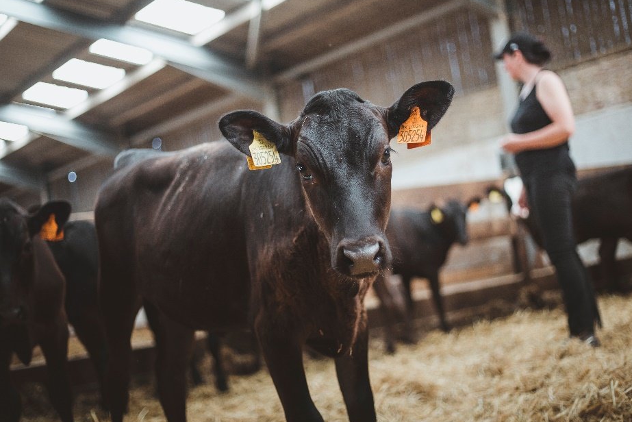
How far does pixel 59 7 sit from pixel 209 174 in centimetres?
119

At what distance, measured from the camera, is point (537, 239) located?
687cm

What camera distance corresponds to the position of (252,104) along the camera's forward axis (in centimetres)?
879

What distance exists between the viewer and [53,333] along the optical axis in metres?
3.36

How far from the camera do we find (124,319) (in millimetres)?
3380

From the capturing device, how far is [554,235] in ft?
11.7

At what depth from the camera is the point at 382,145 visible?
2.11 meters

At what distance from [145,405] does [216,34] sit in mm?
4325

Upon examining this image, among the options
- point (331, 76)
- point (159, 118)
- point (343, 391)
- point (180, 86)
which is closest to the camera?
point (343, 391)

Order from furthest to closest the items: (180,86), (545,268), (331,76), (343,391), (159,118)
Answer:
(331,76) > (545,268) > (180,86) > (159,118) > (343,391)

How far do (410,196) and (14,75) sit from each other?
5121 millimetres

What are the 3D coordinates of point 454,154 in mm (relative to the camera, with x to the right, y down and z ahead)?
(2717, -1109, 11239)

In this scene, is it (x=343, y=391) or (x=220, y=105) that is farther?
(x=220, y=105)

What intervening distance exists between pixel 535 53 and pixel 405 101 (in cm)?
191

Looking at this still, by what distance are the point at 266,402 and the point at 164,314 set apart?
4.26 feet

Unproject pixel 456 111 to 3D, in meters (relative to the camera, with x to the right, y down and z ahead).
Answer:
(2.71, -1.92, 11.04)

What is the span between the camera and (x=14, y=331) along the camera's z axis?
3.14 m

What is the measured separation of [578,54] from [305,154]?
342 inches

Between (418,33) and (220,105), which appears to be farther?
(418,33)

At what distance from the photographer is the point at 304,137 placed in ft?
7.07

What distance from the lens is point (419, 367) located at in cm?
448

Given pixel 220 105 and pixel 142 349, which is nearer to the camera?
pixel 142 349

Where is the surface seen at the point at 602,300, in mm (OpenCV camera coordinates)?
(3006, 936, 6000)
